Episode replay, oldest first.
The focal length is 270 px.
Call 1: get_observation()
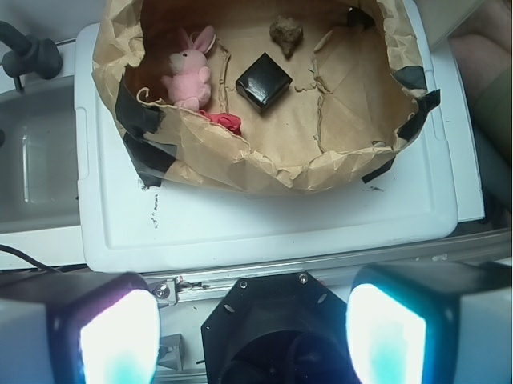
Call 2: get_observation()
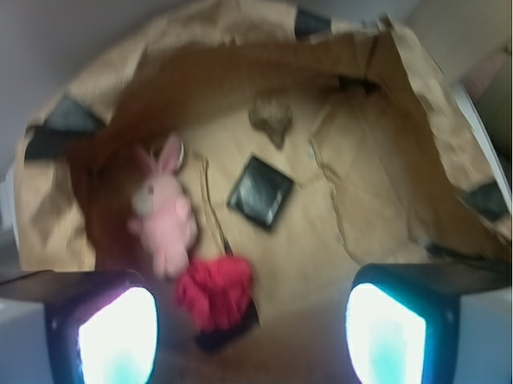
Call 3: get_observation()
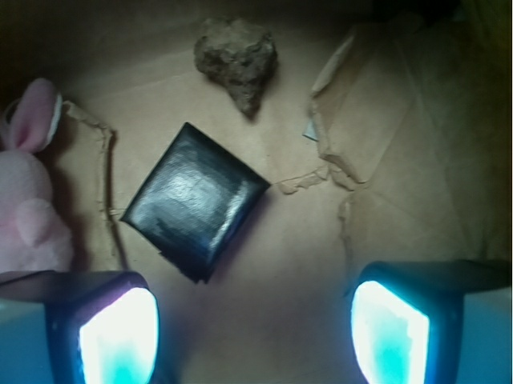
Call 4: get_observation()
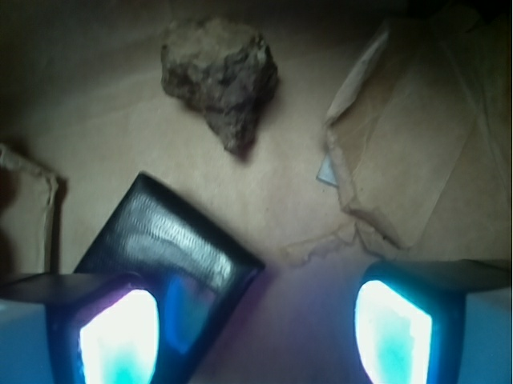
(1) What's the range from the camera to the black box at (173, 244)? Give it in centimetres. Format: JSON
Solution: {"value_cm": 6.6}
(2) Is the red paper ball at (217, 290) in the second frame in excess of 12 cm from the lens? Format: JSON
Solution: {"value": true}
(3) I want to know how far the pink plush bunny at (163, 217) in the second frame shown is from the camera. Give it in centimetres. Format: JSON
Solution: {"value_cm": 19.4}
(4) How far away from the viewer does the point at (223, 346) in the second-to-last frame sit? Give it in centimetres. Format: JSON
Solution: {"value_cm": 11.7}
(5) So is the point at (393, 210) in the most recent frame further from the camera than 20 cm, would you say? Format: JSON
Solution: {"value": false}
